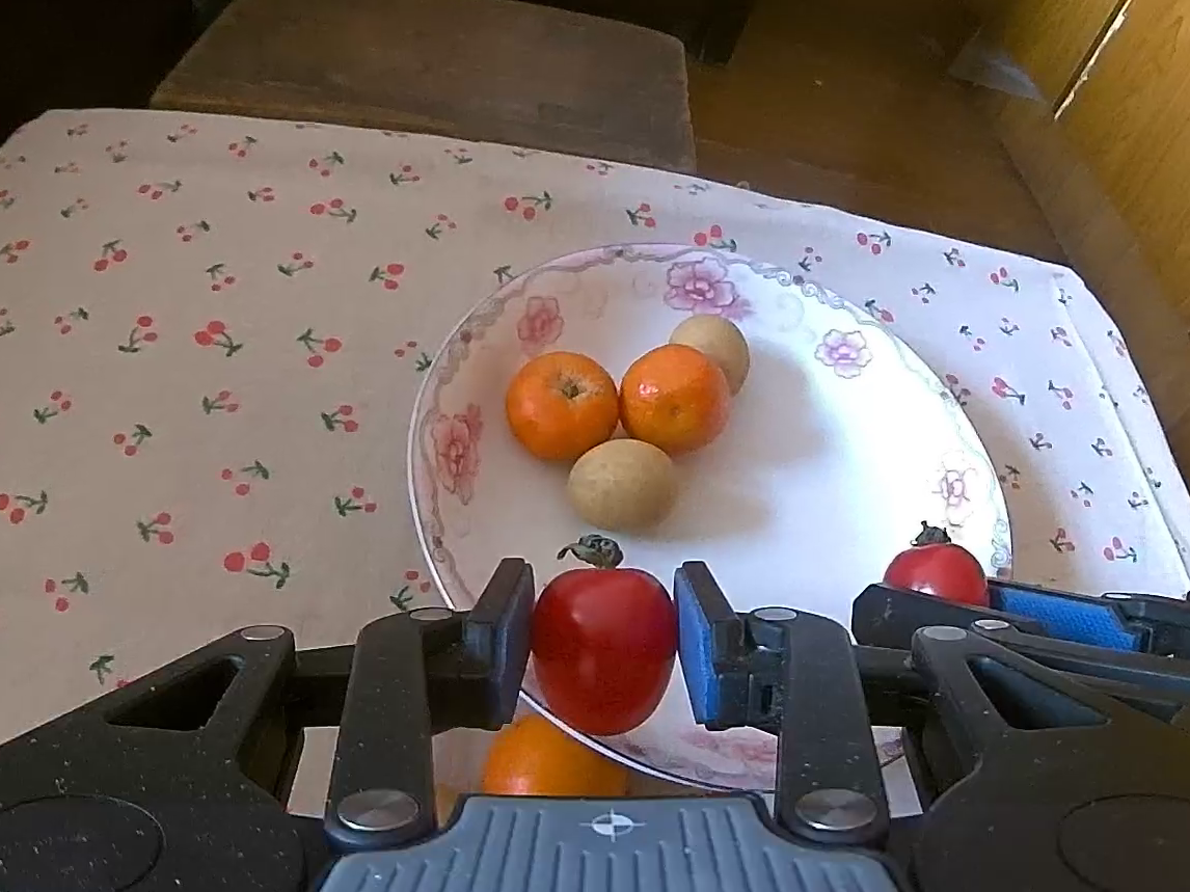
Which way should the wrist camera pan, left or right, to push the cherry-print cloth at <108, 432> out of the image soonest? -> right
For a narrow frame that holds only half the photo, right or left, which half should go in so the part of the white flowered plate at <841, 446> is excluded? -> left
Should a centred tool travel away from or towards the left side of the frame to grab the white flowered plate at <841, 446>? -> away from
